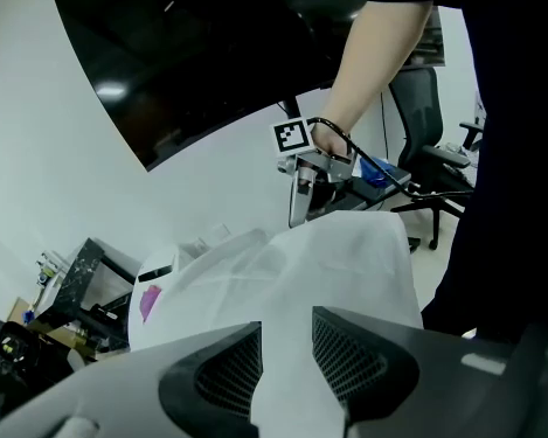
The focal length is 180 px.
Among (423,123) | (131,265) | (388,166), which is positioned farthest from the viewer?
(131,265)

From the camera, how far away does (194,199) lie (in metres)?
0.95

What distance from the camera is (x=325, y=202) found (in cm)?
34.1

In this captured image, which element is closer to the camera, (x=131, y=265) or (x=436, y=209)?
(x=436, y=209)

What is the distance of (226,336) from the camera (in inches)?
2.85

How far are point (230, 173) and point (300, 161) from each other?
71.3cm

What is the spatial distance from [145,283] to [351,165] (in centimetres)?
114.2

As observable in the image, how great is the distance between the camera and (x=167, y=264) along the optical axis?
2.886 ft

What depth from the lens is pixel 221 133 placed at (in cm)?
80.6

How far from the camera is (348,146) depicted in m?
0.30

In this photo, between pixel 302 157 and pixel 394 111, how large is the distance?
1.16 metres

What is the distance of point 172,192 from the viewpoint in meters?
0.89

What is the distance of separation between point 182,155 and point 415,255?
1454mm

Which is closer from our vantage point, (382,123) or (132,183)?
(132,183)

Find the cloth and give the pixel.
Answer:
(306,271)

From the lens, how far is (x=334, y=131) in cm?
28.5

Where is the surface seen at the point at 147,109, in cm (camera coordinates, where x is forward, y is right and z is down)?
(33.2, -29.9, -25.8)

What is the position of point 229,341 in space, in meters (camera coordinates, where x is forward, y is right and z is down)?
(0.069, -0.021, 0.055)
